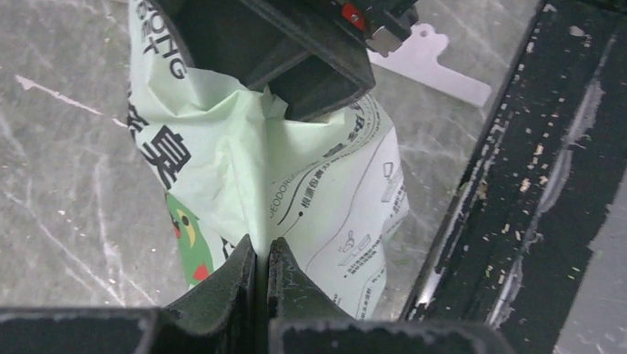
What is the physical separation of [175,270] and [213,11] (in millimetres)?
284

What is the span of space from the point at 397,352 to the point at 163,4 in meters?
0.11

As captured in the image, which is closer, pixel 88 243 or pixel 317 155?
pixel 317 155

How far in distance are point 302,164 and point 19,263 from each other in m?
0.34

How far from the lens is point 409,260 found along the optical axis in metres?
0.35

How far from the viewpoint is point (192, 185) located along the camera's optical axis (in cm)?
16.2

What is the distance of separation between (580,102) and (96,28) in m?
0.46

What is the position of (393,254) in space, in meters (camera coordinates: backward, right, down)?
(-0.348, 0.069, 0.069)

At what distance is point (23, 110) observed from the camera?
367 mm

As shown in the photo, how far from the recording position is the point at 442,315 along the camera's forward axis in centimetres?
34.0

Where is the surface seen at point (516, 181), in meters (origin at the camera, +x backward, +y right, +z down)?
(-0.356, 0.177, 0.004)

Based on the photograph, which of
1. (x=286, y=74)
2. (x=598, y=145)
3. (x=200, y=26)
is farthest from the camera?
(x=598, y=145)

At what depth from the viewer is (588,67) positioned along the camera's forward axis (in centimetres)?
36.8

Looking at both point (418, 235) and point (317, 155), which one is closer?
point (317, 155)

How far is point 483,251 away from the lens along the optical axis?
347 mm

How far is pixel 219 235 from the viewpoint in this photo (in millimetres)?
167

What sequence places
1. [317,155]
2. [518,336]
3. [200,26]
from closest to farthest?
1. [200,26]
2. [317,155]
3. [518,336]

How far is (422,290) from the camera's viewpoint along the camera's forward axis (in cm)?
34.4

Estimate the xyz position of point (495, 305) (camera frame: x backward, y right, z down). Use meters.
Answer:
(-0.339, 0.154, 0.110)

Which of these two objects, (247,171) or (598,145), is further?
(598,145)

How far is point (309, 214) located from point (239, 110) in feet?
0.20

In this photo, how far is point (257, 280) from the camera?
0.346 ft

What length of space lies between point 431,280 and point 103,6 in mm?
407
